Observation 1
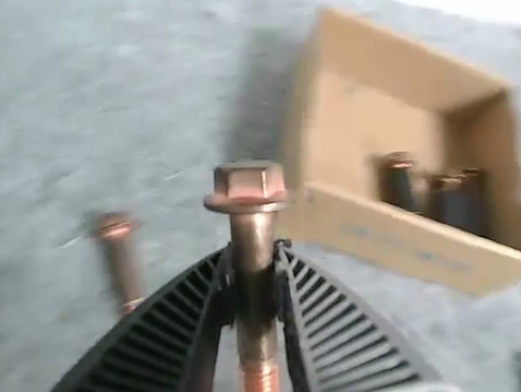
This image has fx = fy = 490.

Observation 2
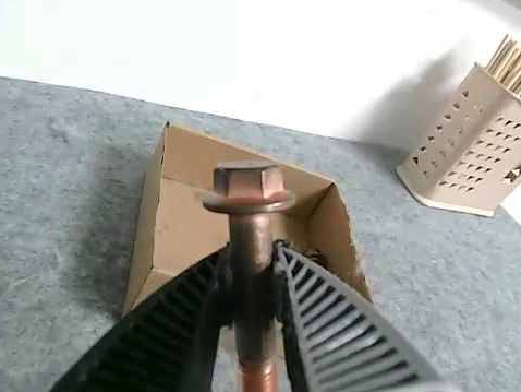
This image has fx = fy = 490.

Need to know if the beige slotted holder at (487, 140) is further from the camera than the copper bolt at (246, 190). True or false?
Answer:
True
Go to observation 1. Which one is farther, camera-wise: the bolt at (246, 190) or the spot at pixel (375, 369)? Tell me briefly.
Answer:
The bolt at (246, 190) is the more distant one.
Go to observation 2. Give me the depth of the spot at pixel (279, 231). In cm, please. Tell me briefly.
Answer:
The depth is 42.0cm.
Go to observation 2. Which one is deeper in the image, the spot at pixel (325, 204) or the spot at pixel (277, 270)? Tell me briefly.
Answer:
The spot at pixel (325, 204) sits farther back.
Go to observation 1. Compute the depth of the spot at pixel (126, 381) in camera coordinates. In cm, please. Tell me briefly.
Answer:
Estimated at 8.5cm.
